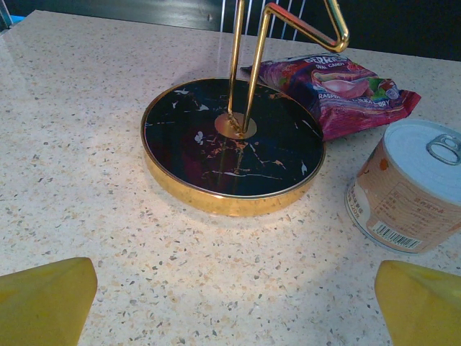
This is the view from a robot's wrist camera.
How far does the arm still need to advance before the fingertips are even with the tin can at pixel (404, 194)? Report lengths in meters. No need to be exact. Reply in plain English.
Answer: Looking down the gripper's axis, the fingertips are behind the tin can at pixel (404, 194) by 0.08 meters.
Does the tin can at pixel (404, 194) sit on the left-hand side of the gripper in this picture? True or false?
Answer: false
